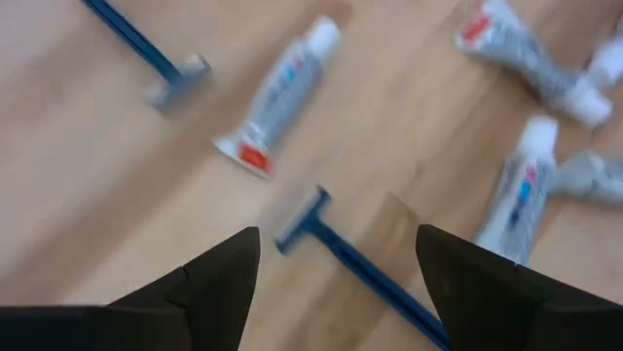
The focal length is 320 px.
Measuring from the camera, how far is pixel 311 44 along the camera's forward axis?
192 mm

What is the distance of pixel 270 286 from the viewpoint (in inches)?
6.69

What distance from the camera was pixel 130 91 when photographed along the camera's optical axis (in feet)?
0.640

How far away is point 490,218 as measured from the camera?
0.178 metres

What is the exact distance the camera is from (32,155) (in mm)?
181

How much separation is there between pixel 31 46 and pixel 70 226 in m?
0.123

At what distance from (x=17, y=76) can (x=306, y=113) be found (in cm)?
18.0

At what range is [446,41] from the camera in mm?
218

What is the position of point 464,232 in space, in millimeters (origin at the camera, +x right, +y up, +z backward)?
(88, -31, -183)

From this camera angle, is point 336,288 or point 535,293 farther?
point 336,288

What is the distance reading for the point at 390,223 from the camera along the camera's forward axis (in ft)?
0.598

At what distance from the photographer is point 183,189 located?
18.1 cm

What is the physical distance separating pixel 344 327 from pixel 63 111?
207mm

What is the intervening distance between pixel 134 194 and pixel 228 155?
0.186ft

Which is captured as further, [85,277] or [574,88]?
[574,88]

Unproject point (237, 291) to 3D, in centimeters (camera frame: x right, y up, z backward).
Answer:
(-2.0, -2.9, -8.2)

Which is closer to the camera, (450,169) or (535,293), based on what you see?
(535,293)
